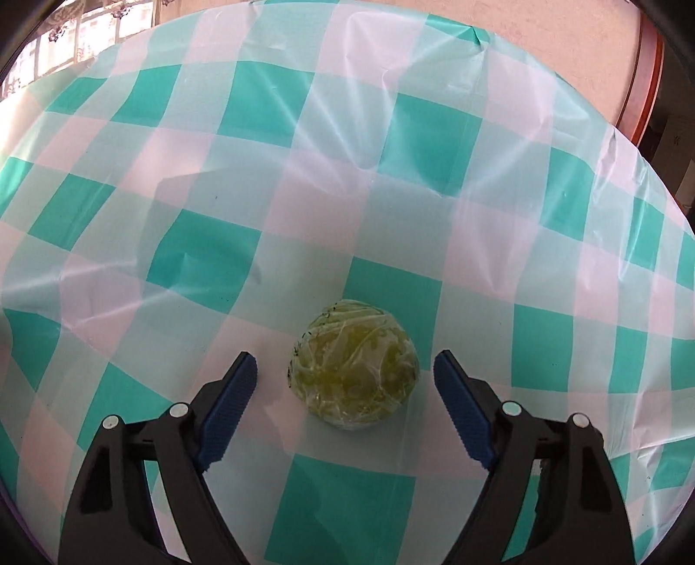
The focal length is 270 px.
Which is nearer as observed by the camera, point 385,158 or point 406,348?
point 406,348

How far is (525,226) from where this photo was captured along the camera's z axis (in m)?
0.146

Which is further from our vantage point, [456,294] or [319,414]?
[456,294]

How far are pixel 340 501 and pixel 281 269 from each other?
0.413ft

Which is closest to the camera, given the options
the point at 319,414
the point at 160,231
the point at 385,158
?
the point at 319,414

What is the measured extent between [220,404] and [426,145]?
16.9 cm

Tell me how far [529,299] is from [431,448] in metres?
0.120

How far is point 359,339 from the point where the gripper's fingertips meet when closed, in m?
0.030

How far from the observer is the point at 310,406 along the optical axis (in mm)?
105

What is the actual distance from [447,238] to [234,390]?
0.145 meters

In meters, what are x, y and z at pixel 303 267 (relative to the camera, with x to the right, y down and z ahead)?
(-0.025, -0.011, 0.154)

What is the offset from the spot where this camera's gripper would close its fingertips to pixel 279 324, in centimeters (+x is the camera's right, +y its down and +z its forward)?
(-3.5, -1.4, 0.8)

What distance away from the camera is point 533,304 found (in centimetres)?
15.3

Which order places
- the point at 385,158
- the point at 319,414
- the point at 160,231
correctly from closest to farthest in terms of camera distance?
the point at 319,414 < the point at 160,231 < the point at 385,158

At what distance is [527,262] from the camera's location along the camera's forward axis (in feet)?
0.499

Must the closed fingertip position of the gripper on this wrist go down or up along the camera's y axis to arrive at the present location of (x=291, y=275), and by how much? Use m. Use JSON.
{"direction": "up", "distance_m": 0.040}

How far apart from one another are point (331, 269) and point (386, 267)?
3.2 centimetres

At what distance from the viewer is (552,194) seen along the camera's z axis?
0.134m

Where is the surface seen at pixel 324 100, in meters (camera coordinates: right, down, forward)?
(-0.014, -0.115, 0.137)

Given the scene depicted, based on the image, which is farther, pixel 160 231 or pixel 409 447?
pixel 160 231

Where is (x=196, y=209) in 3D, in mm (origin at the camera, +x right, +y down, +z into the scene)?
(-94, -48, 145)

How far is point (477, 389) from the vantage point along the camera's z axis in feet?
0.261

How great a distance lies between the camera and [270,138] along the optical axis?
148 mm

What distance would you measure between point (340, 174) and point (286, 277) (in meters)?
0.073

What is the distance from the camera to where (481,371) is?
136 millimetres

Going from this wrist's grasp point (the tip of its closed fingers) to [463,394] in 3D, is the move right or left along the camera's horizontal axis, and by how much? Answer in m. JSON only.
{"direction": "right", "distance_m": 0.041}

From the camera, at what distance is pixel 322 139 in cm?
14.9
